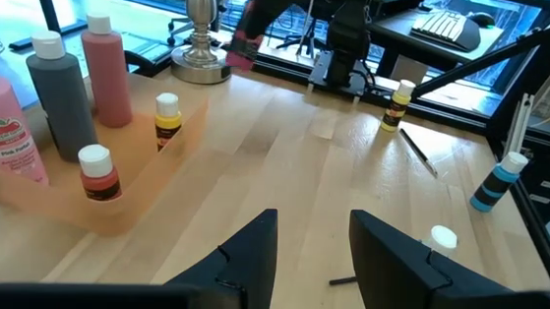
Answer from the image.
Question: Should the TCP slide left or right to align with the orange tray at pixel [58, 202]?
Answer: left

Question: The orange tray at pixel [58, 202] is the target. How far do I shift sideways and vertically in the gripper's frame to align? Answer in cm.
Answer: left 24.4, down 9.0

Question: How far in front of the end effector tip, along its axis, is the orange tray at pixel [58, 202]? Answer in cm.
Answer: 19.7

